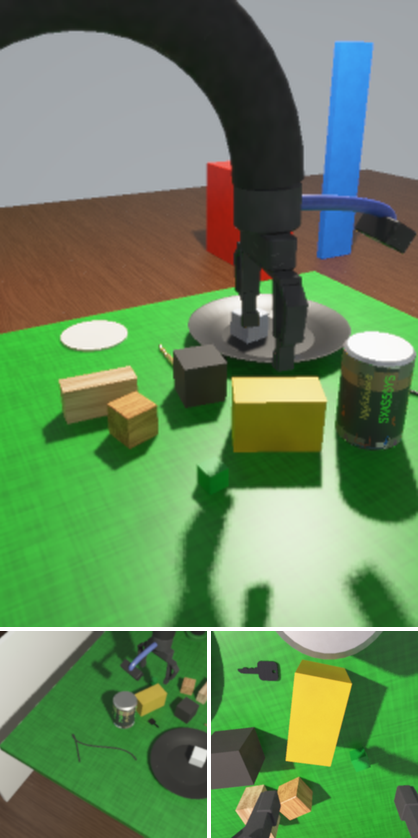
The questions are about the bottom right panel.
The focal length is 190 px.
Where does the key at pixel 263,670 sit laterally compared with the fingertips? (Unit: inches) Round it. Something like 3 inches to the left.
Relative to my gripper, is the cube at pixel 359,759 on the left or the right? It's right for the cube at pixel 359,759.
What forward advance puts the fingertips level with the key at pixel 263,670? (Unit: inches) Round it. Roughly 5 inches ahead of the tips.
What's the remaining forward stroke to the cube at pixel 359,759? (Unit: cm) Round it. Approx. 10 centimetres.
